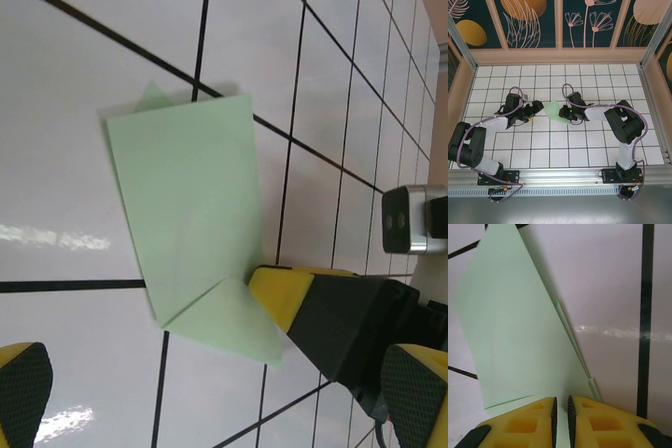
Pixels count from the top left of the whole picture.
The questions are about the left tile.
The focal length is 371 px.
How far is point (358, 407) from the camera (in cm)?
42.4
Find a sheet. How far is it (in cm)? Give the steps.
Position in the image: (189, 196)
Edges: (176, 104), (206, 343)
Apparent size = √((206 - 176)² + (343 - 104)²) = 241 px
True size ≈ 12.7 cm
Depth = focal length · true size / apparent size = 371 · 12.7 / 241 = 19.6 cm
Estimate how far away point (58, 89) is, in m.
0.131
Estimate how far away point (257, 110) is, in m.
0.227
